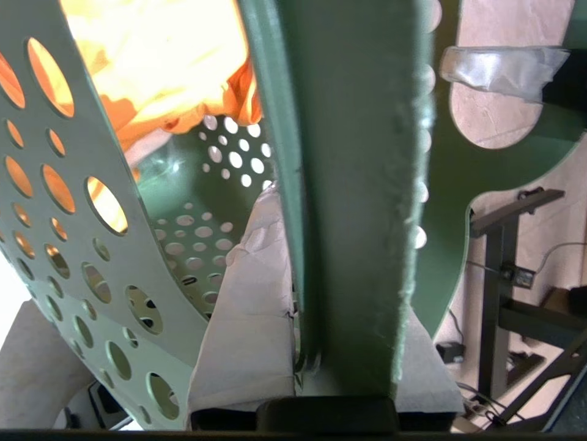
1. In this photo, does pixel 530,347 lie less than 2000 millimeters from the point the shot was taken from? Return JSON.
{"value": true}
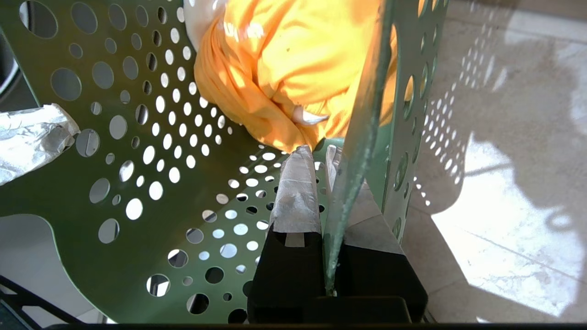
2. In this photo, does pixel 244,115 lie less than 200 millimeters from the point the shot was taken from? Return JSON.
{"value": false}
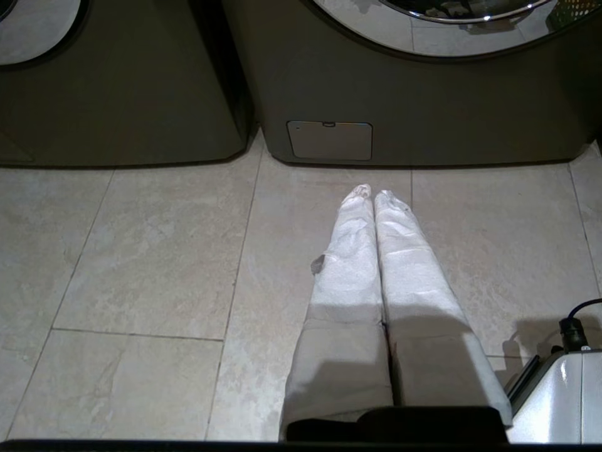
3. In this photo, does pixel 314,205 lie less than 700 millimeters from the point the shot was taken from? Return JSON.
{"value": false}
